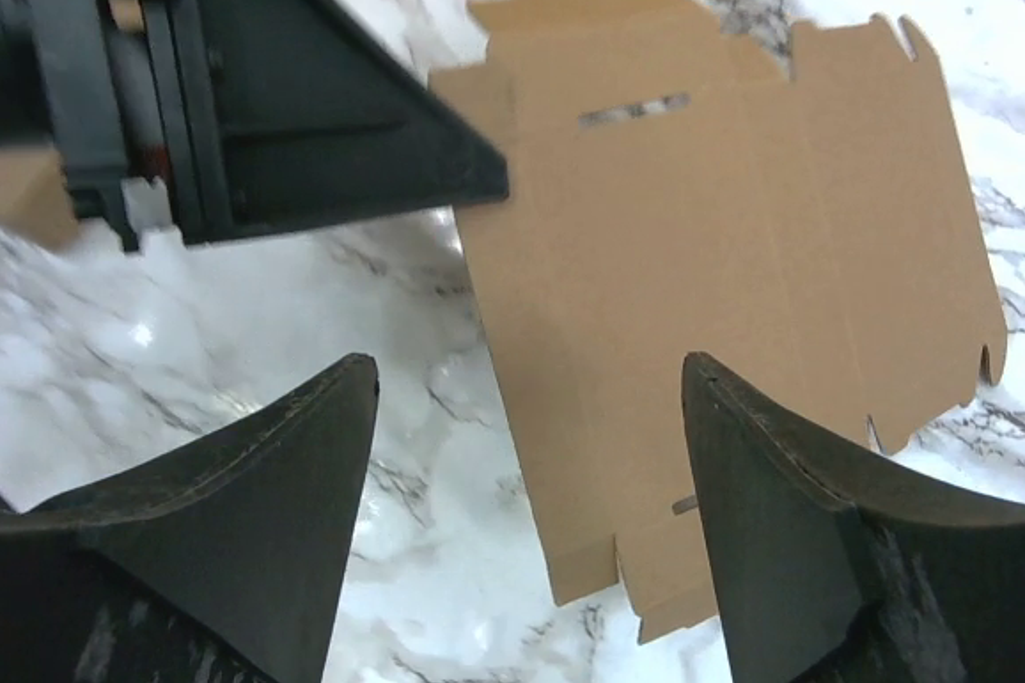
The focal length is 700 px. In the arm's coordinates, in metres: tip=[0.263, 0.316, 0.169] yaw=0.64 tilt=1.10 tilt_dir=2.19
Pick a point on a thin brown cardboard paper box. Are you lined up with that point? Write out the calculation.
Thin brown cardboard paper box: at (781, 226)
Spot straight below the gripper: (528, 389)
Offset right in the picture ≈ 0.084 m
Offset up in the picture ≈ 0.054 m
Picture right, in the arm's axes = (cos(yaw), sin(yaw)) = (cos(0.64), sin(0.64)) = (0.802, 0.597)
Picture up, in the arm's axes = (-sin(yaw), cos(yaw)) = (-0.597, 0.802)
Move = offset right * picture right + offset up * picture up = 0.084 * (0.802, 0.597) + 0.054 * (-0.597, 0.802) = (0.035, 0.093) m
Goal = tip + move = (0.263, 0.316) + (0.035, 0.093) = (0.298, 0.409) m
Distance to move = sqrt(0.035^2 + 0.093^2) = 0.099 m
Lined up (within 0.02 m)? 0.099 >= 0.02, so no
